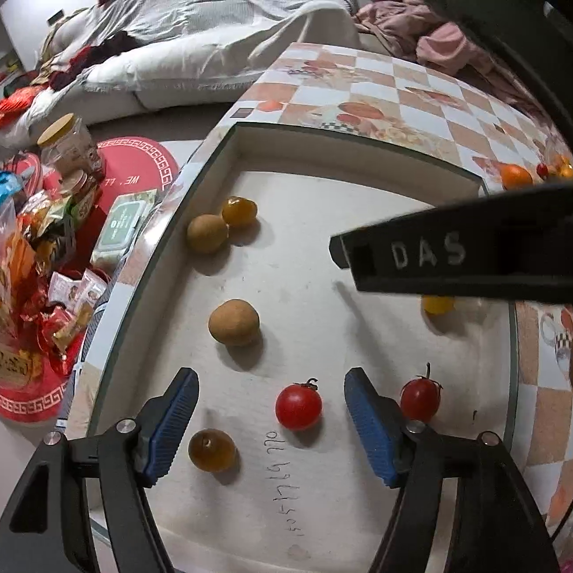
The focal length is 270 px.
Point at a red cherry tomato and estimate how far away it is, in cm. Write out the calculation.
Location: (299, 403)
Edges: (275, 411), (321, 400)
Size in the image = √((321 - 275)² + (411 - 400)²) = 47 px
Actual size ≈ 2.2 cm
Depth = focal length × actual size / size in the image = 270 × 2.2 / 47 = 12.6 cm
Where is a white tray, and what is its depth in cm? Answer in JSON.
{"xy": [313, 184], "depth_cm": 19.4}
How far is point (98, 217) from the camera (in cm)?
41.0
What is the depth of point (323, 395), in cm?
13.4
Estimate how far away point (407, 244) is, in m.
0.053
